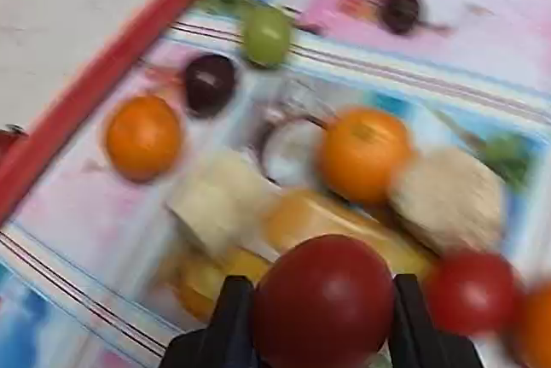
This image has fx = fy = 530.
Within the frame, could more equal-width items be lined up side by side to the left of the tray near (25, 8) than to its right?
no
Rotate the picture so its right edge becomes the top. Is the dark plum near (210, 84) now above or below the big red tomato near (323, 320)?
below
After turning the printed photo 360 degrees, which side of the dark plum near (210, 84) is the big red tomato near (323, 320) on, right or left?
right
In top-left-origin pixel coordinates, would checking whether the y of the big red tomato near (323, 320) is below the y of the dark plum near (210, 84) numerically return true?
no
